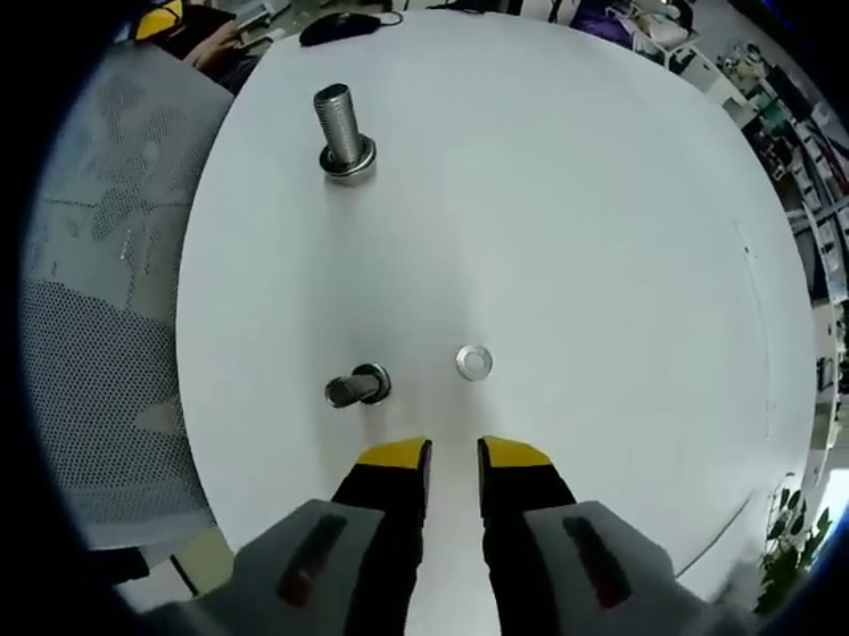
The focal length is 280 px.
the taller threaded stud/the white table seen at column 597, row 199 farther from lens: white table
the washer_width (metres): 0.02
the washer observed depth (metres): 0.14
